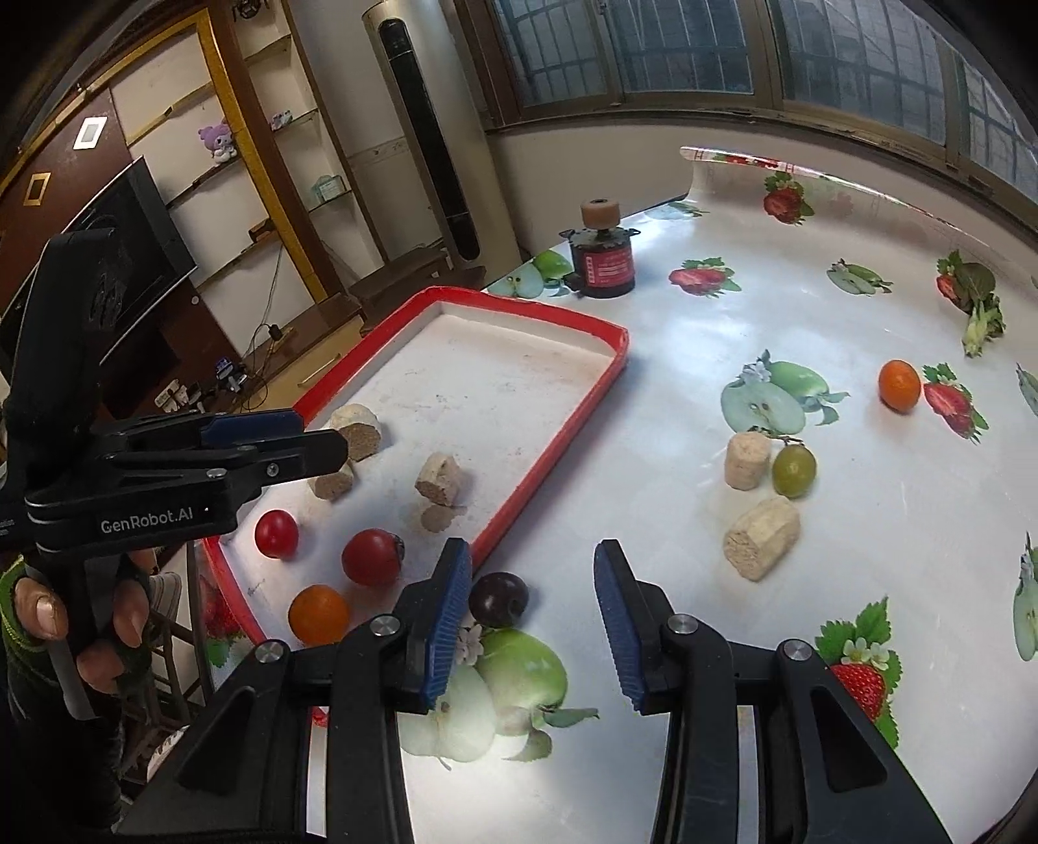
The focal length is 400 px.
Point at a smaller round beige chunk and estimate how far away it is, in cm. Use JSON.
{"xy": [438, 482], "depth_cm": 21.7}
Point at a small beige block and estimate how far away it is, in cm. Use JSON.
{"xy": [762, 534], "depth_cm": 15.4}
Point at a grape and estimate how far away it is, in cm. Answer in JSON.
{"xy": [795, 470], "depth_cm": 17.5}
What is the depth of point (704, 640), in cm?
7.4
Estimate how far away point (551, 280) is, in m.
0.384
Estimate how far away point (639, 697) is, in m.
0.069
